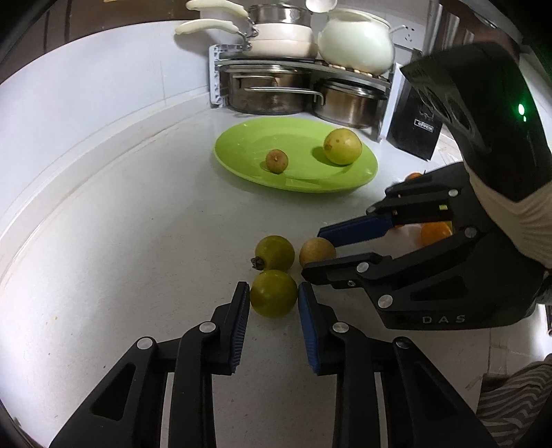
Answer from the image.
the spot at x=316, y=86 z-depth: 37 cm
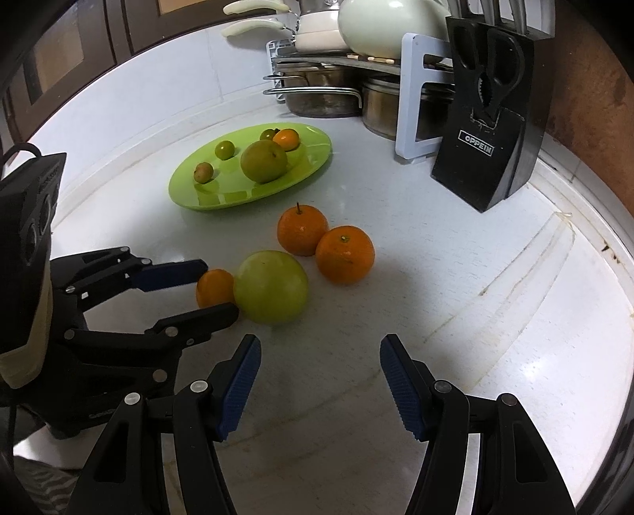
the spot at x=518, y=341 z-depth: 14 cm
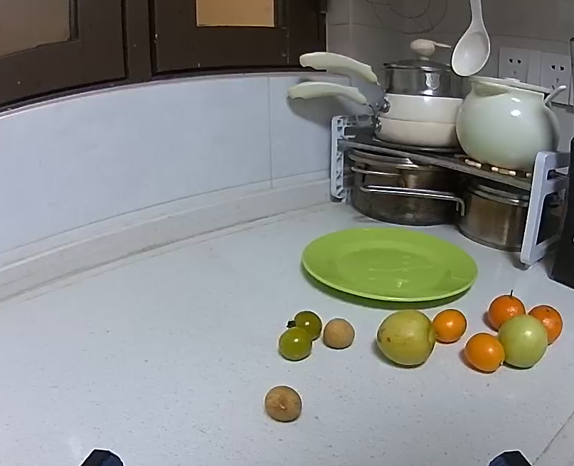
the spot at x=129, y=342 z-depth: 41 cm
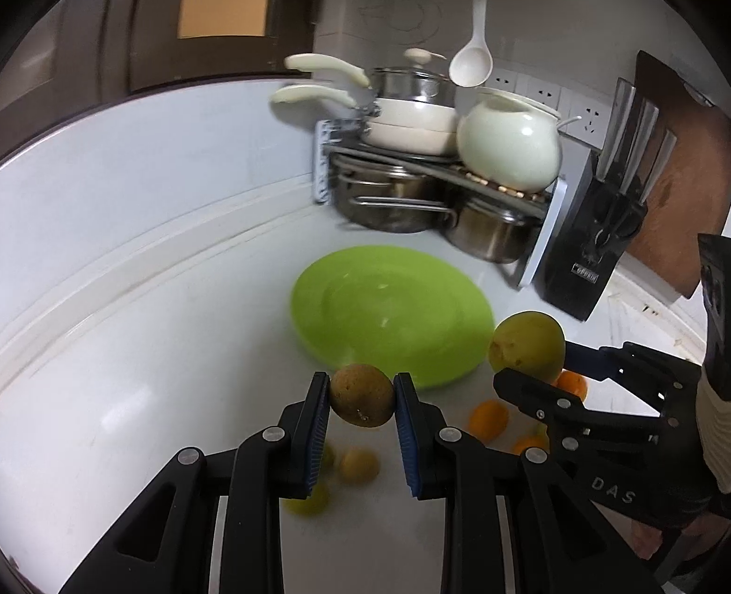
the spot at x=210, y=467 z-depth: 6 cm
